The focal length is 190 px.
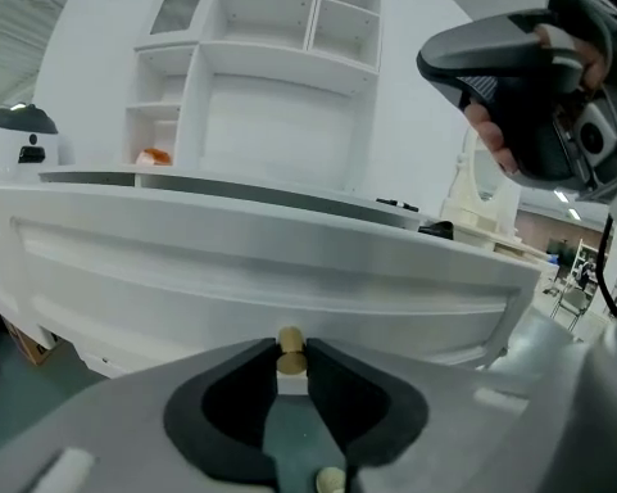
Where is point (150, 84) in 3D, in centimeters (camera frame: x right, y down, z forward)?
(-66.5, -71.4, 52.7)

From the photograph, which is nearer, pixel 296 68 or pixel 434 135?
pixel 296 68

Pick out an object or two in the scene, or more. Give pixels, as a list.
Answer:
- knob (291, 340)

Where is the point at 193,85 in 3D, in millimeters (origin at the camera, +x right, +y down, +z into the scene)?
(-407, -594, 510)

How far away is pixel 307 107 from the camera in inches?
31.03

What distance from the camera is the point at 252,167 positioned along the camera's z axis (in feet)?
2.705

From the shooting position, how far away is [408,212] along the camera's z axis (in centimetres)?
38.0

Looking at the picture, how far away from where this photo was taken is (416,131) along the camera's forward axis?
908 mm

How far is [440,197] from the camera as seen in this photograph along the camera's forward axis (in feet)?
3.461

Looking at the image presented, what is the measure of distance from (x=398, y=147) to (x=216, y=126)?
90.7 centimetres

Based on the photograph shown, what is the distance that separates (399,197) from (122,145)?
51.40 inches

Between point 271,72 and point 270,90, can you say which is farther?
point 270,90

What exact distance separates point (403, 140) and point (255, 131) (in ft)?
2.472

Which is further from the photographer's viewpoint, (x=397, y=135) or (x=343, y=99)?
(x=397, y=135)

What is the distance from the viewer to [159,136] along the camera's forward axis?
2.235 feet

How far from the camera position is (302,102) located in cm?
77.7

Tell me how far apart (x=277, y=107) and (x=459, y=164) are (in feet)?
3.633

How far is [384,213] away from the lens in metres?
0.374
